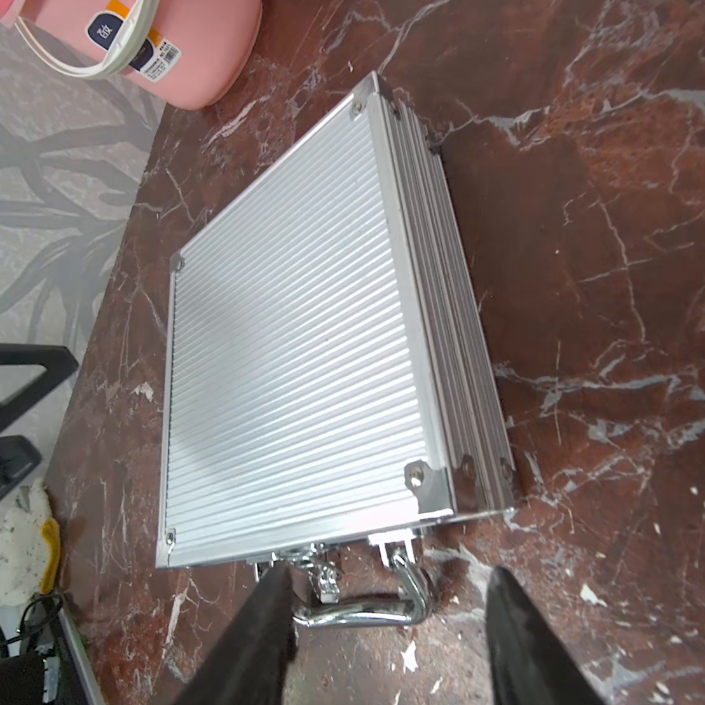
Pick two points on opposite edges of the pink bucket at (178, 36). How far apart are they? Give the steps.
Real span ≈ 23.8 cm
Opposite edges: (20, 32), (257, 32)
Apparent span = 257 - 20 = 237 px
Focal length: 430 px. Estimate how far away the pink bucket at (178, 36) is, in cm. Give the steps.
Distance = focal length * real span / apparent span = 430 * 23.8 / 237 = 43.2 cm
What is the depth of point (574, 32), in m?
0.226
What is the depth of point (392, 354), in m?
0.176
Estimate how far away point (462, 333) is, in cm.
19.9
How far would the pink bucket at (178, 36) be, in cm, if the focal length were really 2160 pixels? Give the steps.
Distance = focal length * real span / apparent span = 2160 * 23.8 / 237 = 216.9 cm
